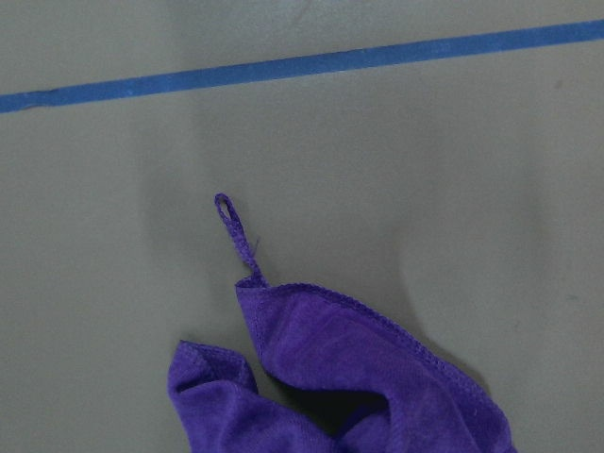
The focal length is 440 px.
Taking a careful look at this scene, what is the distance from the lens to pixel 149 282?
24.6 centimetres

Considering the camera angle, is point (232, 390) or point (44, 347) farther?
point (44, 347)

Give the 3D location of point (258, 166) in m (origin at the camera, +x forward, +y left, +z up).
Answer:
(0.239, 0.025, 0.032)

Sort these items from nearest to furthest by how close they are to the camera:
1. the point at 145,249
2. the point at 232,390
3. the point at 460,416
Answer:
1. the point at 460,416
2. the point at 232,390
3. the point at 145,249

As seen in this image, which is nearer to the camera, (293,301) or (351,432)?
(351,432)

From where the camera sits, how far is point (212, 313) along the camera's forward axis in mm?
245

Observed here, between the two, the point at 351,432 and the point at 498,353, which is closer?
the point at 351,432

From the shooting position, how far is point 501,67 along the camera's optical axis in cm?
22.9

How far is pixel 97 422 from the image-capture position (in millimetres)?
252

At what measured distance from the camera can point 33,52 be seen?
241mm

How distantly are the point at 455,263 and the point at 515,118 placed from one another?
8.3cm

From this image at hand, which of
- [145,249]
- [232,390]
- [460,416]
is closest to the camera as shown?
[460,416]

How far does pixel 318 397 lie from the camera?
244mm

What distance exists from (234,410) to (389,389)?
80 mm

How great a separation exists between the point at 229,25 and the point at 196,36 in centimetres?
1.9

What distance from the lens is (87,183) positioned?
24.4cm

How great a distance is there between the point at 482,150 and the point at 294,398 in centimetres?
17.1

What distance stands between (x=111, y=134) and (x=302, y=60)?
0.112 meters

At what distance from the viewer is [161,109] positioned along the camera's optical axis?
0.239m

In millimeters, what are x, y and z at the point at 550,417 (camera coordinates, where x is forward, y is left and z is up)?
(240, -136, -106)

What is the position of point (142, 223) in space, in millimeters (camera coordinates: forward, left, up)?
(244, 90, 1)

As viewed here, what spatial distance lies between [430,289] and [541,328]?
0.063 meters

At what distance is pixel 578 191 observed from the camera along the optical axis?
231mm
